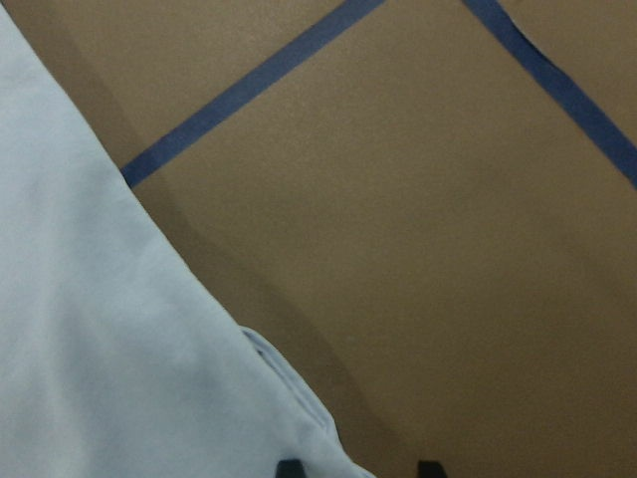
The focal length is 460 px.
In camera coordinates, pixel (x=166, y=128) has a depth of 0.18 m.
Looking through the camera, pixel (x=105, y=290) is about 0.17 m away.
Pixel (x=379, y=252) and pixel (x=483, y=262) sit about 0.04 m from each other.
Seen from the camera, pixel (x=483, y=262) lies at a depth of 0.16 m.
